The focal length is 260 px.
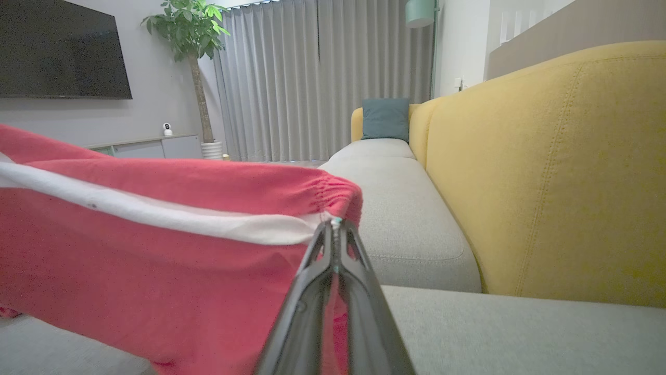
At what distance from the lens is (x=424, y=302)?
30.4 centimetres

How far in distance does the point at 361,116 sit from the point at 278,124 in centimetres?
157.8

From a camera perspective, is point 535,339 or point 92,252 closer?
point 92,252

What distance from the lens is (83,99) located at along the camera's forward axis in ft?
6.769

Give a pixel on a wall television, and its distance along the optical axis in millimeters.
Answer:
[63, 49], 1827 millimeters

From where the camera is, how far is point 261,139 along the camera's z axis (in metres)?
3.877

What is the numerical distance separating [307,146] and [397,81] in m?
1.485

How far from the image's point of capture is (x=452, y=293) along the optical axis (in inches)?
12.84

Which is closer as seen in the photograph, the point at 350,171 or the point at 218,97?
the point at 350,171

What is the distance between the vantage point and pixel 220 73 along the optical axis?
3680 millimetres

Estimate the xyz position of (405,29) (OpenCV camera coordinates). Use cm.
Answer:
(87.9, -219.5, 309.7)

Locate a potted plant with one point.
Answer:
(190,32)

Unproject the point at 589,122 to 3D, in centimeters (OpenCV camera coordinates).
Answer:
(32.7, -11.0, 31.2)

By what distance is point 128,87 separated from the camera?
236.5 centimetres

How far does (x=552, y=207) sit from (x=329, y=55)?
3611 mm

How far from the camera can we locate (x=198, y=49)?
2.868 meters

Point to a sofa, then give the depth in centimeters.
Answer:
[400, 208], 65.1 centimeters

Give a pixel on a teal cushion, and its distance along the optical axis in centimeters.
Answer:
[386, 119], 252.4 centimeters

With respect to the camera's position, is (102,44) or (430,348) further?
(102,44)

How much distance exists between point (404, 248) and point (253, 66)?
3.906m

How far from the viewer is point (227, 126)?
3.919 meters
